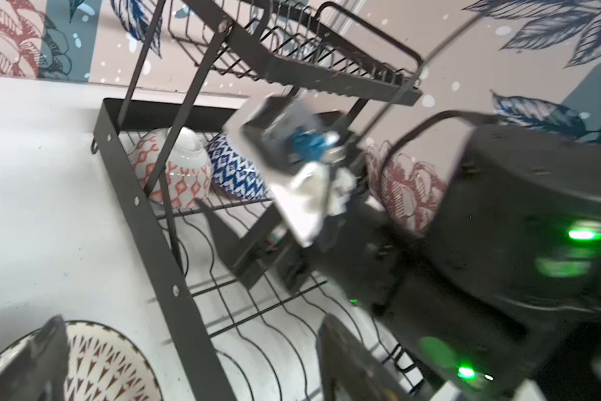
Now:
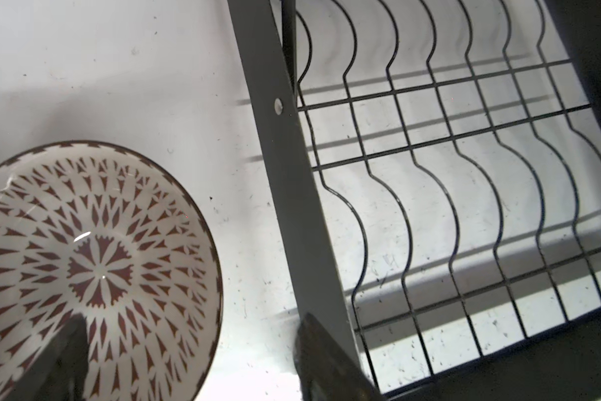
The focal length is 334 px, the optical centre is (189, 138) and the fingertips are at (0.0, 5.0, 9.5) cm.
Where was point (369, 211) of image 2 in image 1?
[249, 368]
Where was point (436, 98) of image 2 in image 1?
[265, 279]
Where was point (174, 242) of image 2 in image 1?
out of view
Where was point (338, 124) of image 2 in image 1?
[214, 304]
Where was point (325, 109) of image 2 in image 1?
[204, 295]
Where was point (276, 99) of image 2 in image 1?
[174, 286]
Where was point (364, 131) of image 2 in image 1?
[230, 306]
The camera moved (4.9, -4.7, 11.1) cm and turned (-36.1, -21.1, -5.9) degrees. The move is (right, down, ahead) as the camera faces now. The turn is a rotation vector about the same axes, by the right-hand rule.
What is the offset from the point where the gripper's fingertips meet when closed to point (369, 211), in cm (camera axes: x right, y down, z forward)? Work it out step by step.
In image 1: (249, 368)
Lens distortion: small, but non-square pixels can throw off triangulation
Depth by eye ≈ 22.0 cm
Right of the camera ≈ 11.8 cm
Down from the camera ≈ 4.5 cm
From the fingertips = (right, down, depth) − fingertips = (11.8, 4.5, 22.0) − (0.0, 5.0, 9.5) = (11.8, -0.5, 12.5) cm
Between the fingers? no
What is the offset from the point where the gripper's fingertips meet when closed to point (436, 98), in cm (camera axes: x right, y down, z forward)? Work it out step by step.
In image 1: (265, 279)
Lens distortion: small, but non-square pixels can throw off triangulation
Depth by eye ≈ 23.9 cm
Right of the camera ≈ 17.7 cm
Down from the camera ≈ -2.7 cm
From the fingertips = (right, down, depth) − fingertips = (17.7, -2.7, 23.9) − (0.0, 5.0, 9.5) = (17.7, -7.7, 14.4) cm
Between the fingers? no
